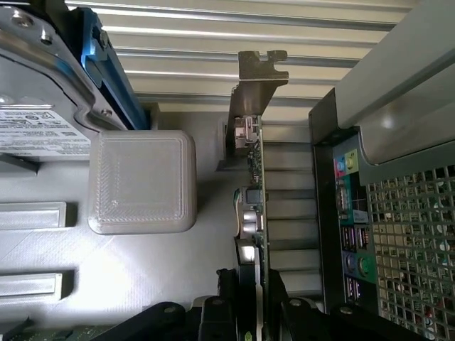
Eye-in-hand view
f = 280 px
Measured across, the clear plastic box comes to 1 inch.
